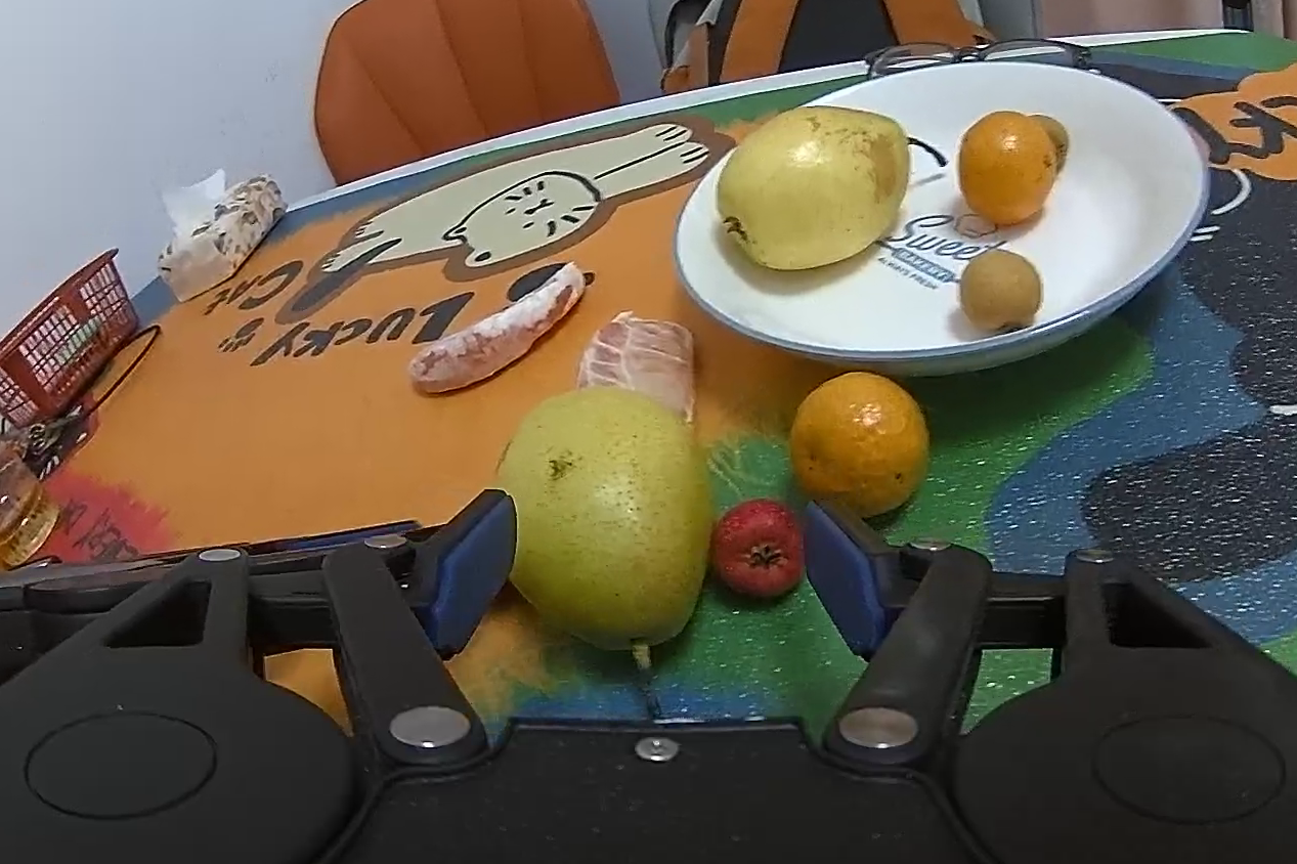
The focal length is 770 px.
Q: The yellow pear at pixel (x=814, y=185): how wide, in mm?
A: 73
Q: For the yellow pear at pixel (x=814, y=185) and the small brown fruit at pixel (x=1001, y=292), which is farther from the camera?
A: yellow pear
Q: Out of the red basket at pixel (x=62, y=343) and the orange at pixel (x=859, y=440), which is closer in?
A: orange
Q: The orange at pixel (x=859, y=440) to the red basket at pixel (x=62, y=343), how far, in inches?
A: 29.2
